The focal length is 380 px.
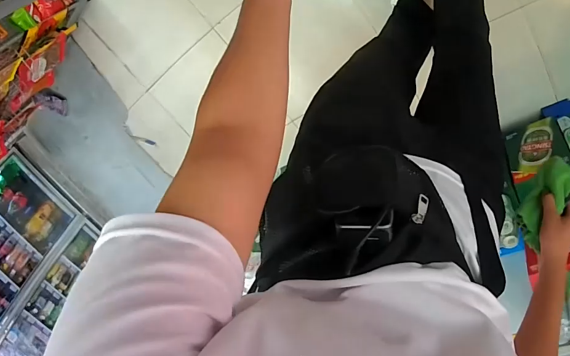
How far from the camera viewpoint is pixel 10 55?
106.5 centimetres

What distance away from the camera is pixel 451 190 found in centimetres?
43.1

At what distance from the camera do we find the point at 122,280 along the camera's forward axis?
192mm

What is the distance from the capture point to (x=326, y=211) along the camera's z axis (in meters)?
0.354

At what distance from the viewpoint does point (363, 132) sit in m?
0.493

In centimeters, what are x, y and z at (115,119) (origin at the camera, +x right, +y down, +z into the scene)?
(-87.4, -31.5, 181.2)

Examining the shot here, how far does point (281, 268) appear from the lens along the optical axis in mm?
418

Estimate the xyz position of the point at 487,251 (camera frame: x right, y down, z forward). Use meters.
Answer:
(0.238, 0.082, 0.394)

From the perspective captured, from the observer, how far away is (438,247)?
0.353 m

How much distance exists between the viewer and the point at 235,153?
0.301 meters

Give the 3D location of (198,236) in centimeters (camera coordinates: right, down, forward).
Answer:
(-5.6, 3.7, 24.0)

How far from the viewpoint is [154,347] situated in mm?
172

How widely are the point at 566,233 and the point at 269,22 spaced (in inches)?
19.90
